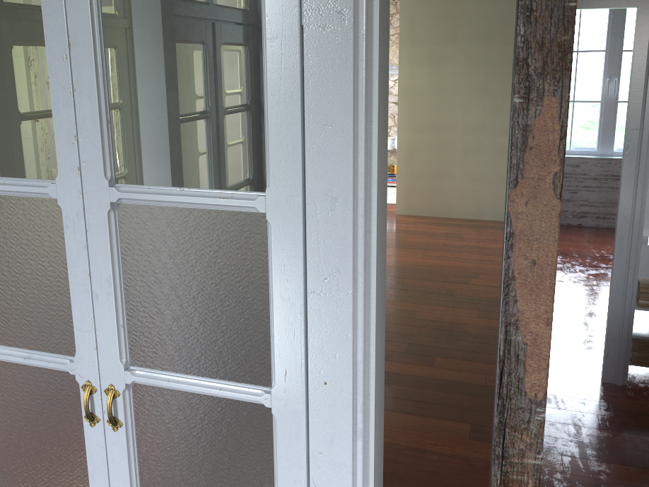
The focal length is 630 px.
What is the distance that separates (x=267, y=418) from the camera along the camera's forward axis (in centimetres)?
140

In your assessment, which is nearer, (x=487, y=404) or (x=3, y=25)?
(x=3, y=25)

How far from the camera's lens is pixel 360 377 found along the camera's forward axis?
1.29 metres

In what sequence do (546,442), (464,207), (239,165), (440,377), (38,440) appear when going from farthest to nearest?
(464,207), (440,377), (546,442), (38,440), (239,165)

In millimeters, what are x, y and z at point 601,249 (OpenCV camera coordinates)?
(2785, 54, 6341)

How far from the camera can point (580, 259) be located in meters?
6.04

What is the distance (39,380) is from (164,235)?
1.82 ft

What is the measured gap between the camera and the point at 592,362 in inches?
159

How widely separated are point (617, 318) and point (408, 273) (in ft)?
7.29

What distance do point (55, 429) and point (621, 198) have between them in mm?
3070

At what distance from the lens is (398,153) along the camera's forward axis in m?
7.58

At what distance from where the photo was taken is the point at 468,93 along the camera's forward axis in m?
7.15

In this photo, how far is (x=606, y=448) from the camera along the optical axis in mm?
3171

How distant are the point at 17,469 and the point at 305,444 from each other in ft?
2.76

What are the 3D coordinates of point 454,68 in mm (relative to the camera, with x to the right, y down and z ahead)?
(1498, -2023, 7115)

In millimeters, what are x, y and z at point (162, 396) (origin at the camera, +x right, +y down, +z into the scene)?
(-375, 351, 1471)

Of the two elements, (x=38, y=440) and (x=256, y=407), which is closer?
(x=256, y=407)

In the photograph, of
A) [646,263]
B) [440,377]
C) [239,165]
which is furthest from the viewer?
[440,377]

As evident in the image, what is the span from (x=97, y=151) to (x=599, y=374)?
348cm

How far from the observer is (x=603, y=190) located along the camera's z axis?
7015 mm

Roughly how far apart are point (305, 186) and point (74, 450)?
3.12 ft

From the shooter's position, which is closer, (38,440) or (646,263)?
(38,440)

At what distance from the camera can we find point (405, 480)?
9.67 feet
